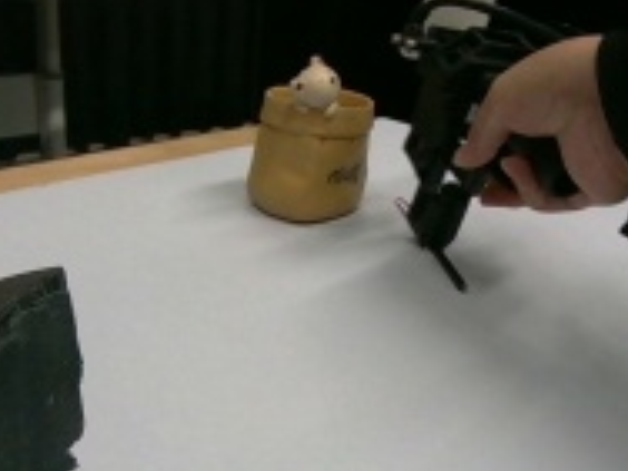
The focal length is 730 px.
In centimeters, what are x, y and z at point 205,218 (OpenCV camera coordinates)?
(-7.1, -1.0, 48.8)

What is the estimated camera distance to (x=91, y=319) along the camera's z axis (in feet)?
1.16

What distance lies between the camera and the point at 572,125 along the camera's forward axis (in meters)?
0.32

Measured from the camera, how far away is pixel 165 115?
252.9 cm

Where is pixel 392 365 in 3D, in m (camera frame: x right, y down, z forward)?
(0.038, 0.062, 0.340)

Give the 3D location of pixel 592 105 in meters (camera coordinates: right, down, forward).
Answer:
(0.121, -0.056, 0.308)

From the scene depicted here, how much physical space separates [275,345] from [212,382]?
4.4 centimetres

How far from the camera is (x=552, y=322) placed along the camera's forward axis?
39.6cm

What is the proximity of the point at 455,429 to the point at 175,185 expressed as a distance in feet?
1.03

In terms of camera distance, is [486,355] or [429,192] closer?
[486,355]

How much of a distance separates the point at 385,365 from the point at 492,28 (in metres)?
0.21

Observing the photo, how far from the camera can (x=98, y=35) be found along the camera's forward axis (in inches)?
88.62

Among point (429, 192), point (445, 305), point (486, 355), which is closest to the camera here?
point (486, 355)

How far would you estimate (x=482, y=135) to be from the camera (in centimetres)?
37.8

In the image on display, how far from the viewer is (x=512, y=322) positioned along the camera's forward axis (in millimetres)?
392

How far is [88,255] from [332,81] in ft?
0.59

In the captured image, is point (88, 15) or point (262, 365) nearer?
point (262, 365)

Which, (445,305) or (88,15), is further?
(88,15)

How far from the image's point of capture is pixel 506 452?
0.28 meters

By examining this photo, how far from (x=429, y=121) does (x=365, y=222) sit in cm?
11.1

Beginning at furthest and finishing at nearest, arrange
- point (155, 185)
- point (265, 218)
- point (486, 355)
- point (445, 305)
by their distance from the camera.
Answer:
point (155, 185)
point (265, 218)
point (445, 305)
point (486, 355)

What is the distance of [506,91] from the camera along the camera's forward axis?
1.140 ft

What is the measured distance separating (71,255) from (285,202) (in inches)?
5.51
